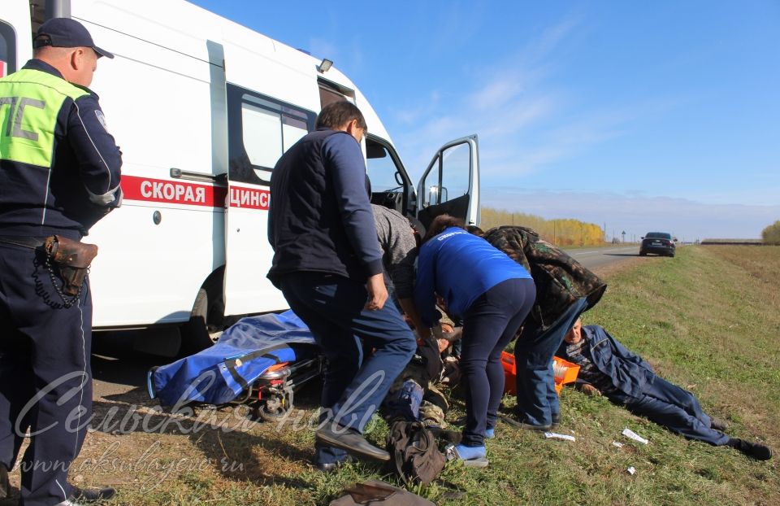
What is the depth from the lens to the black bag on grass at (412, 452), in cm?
260.4
